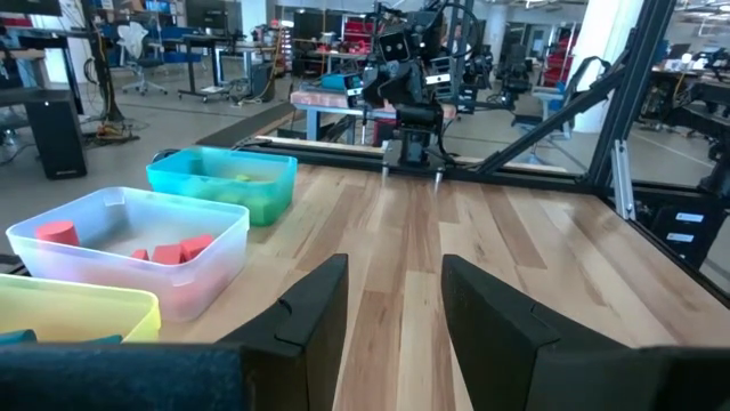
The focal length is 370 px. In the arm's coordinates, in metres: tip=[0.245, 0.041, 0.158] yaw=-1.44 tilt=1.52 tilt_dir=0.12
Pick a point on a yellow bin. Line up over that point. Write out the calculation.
Yellow bin: pixel (72, 312)
Where the gripper would land: below the image
Error right in the image ≈ -0.218 m
Error up in the image ≈ 0.121 m
Image right, in the arm's axes = (cos(yaw), sin(yaw)) = (cos(-1.44), sin(-1.44)) = (0.130, -0.991)
Image up, in the arm's axes = (-sin(yaw), cos(yaw)) = (0.991, 0.130)
Move = error right * image right + error up * image up = -0.218 * (0.130, -0.991) + 0.121 * (0.991, 0.130) = (0.092, 0.232) m
Goal = tip + move = (0.245, 0.041) + (0.092, 0.232) = (0.337, 0.273) m
Length of the move = sqrt(0.092^2 + 0.232^2) = 0.250 m
Lined up before moving (within 0.02 m)? 0.250 >= 0.02, so no
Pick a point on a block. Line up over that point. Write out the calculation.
Block: pixel (57, 232)
Where the gripper would land: below the image
Error right in the image ≈ -0.289 m
Error up in the image ≈ 0.206 m
Image right, in the arm's axes = (cos(yaw), sin(yaw)) = (cos(-1.44), sin(-1.44)) = (0.130, -0.991)
Image up, in the arm's axes = (-sin(yaw), cos(yaw)) = (0.991, 0.130)
Move = error right * image right + error up * image up = -0.289 * (0.130, -0.991) + 0.206 * (0.991, 0.130) = (0.167, 0.313) m
Goal = tip + move = (0.245, 0.041) + (0.167, 0.313) = (0.412, 0.354) m
Length of the move = sqrt(0.167^2 + 0.313^2) = 0.355 m
Lined up before moving (within 0.02 m)? 0.355 >= 0.02, so no
